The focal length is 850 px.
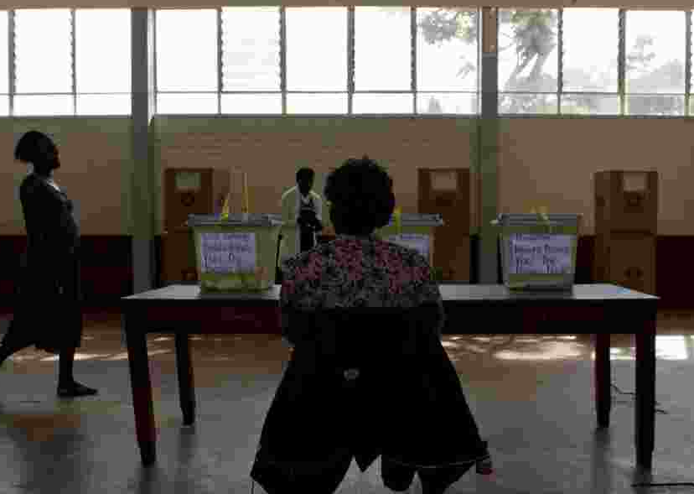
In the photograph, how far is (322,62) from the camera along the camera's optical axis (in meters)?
9.79

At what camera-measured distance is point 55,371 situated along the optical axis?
17.4 ft

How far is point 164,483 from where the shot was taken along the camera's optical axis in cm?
284

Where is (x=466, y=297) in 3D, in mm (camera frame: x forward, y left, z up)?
(2798, -395, -166)

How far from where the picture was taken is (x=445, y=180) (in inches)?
329

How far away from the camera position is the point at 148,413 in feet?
10.1

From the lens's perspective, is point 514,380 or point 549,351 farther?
point 549,351

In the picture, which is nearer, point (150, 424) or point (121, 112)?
point (150, 424)

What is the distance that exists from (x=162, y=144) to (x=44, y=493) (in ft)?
23.5

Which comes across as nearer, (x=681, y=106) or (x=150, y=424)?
(x=150, y=424)

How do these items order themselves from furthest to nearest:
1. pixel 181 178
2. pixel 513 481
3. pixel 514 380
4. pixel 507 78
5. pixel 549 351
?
pixel 507 78 → pixel 181 178 → pixel 549 351 → pixel 514 380 → pixel 513 481

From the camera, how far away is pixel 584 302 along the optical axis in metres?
2.75

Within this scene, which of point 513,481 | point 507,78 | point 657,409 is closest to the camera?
point 513,481

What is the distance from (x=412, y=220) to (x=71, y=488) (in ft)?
4.82

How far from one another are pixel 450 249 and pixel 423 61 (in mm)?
2871

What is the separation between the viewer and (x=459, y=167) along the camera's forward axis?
9319 mm

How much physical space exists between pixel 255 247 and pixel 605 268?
5.42 meters

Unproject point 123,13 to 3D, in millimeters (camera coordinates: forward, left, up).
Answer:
(9872, 2548, 2670)

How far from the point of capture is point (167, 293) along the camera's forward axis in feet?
10.3

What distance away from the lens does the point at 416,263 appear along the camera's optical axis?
223cm

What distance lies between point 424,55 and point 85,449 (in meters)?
7.36

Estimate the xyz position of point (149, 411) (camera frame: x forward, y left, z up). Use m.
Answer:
(3.09, 0.71, -0.59)

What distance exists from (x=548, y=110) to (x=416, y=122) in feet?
5.07
